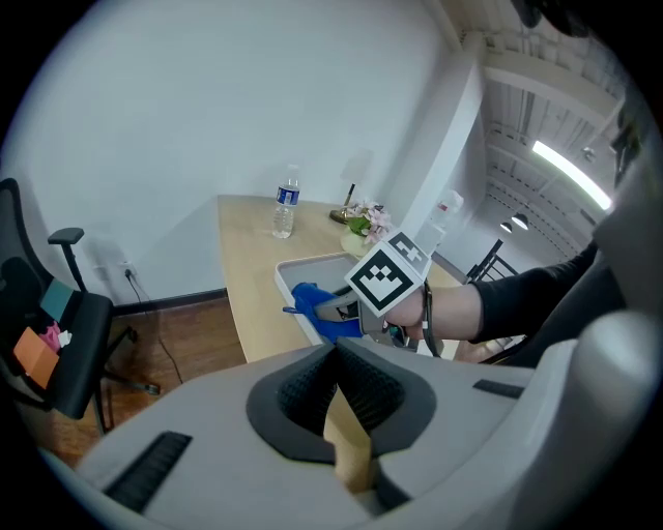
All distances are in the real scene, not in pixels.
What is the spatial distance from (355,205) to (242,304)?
44.0cm

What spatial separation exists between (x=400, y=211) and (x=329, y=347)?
1458mm

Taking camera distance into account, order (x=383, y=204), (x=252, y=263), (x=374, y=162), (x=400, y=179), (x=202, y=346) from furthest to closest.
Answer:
(x=383, y=204) > (x=400, y=179) > (x=374, y=162) > (x=202, y=346) > (x=252, y=263)

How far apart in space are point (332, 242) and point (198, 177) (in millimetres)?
675

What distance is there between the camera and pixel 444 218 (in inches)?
64.63

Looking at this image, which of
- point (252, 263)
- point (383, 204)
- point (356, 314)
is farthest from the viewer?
point (383, 204)

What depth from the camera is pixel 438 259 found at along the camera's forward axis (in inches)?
143.85

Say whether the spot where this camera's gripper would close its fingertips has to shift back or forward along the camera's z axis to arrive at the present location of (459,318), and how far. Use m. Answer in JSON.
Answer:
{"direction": "forward", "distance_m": 0.033}

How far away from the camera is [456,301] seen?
148 mm

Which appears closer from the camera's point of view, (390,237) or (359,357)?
(359,357)

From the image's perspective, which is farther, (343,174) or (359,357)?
(343,174)

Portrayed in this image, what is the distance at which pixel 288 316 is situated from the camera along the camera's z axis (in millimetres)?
285

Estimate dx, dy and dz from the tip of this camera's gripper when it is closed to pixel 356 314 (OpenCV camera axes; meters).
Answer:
(0.024, 0.017, 0.098)

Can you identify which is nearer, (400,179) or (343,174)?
(343,174)

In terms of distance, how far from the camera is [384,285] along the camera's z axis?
0.528 ft

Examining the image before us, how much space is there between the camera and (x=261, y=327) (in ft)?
0.81

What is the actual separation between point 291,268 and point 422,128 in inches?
61.37

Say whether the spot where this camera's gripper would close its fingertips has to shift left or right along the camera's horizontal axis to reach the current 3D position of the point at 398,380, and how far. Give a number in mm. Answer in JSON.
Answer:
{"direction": "right", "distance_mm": 20}

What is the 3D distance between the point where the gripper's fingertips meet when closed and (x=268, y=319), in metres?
0.20

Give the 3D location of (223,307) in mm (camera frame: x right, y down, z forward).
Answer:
(-767, 310, 933)

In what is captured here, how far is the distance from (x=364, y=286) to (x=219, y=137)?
2.695ft

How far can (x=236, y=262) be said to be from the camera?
0.34 meters

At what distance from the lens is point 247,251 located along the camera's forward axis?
1.278ft

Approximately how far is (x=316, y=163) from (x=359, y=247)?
24.04 inches

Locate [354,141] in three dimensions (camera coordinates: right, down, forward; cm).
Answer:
(13.2, -76.4, 82.3)

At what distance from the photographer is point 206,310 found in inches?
34.09

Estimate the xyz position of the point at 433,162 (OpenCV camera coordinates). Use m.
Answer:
(0.811, -0.827, 1.008)
